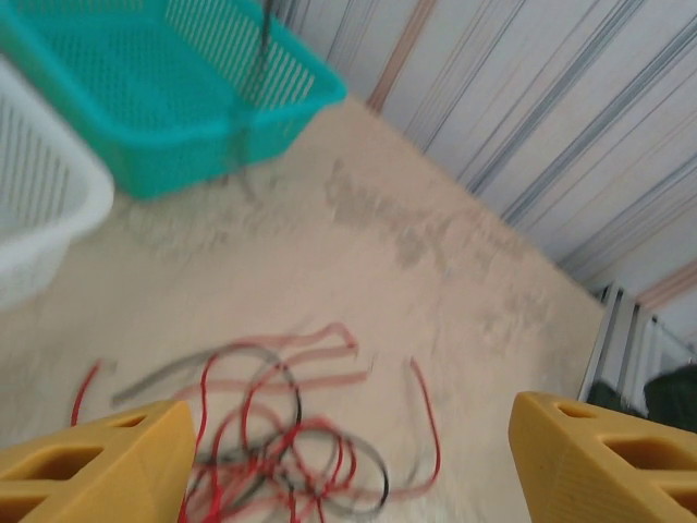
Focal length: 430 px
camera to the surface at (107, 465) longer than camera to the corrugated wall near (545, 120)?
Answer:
No
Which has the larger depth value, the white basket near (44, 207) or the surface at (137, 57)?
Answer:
The surface at (137, 57)
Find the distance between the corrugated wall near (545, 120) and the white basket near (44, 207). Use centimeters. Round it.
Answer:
About 60 centimeters
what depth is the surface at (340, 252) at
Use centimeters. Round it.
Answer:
About 45 centimeters
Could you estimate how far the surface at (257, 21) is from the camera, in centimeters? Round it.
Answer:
About 49 centimeters
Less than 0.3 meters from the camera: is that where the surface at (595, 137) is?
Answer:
No
